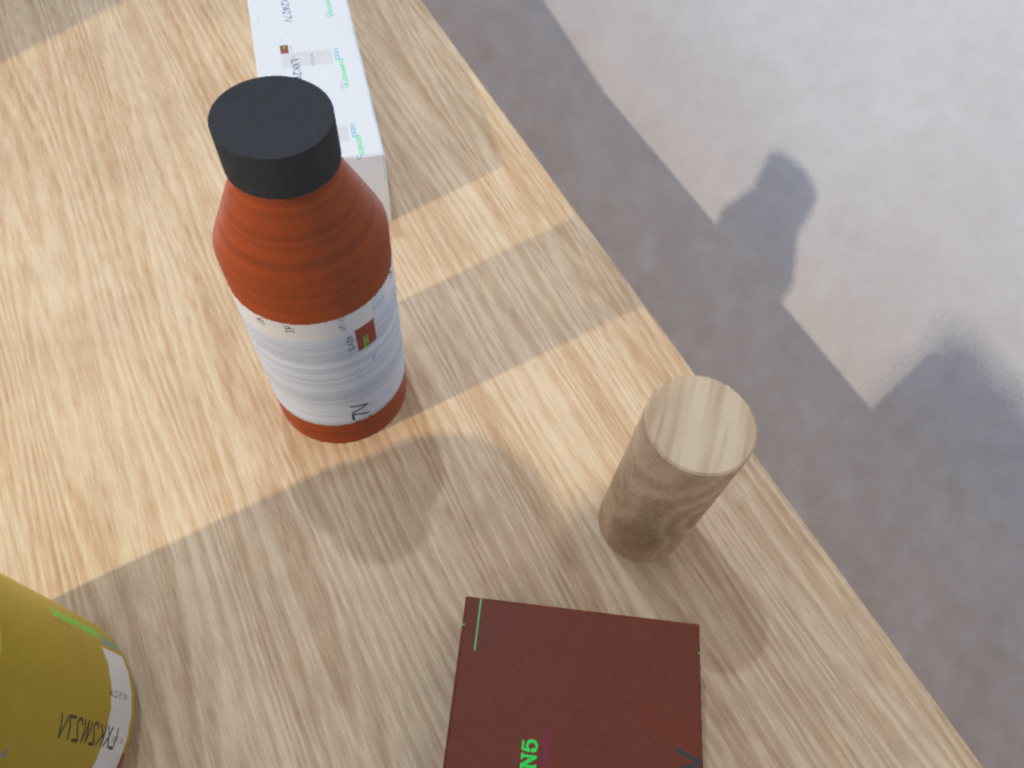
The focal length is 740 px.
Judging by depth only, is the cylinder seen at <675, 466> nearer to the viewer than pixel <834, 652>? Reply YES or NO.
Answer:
YES
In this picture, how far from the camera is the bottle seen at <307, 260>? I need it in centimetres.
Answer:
19.6 cm
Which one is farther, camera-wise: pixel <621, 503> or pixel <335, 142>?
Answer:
Pixel <621, 503>
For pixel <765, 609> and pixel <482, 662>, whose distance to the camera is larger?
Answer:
Pixel <765, 609>
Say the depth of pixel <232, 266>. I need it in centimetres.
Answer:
20.1 cm
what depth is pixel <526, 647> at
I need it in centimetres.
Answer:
21.8 cm
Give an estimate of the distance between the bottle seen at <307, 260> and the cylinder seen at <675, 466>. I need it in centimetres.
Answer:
11.2 cm
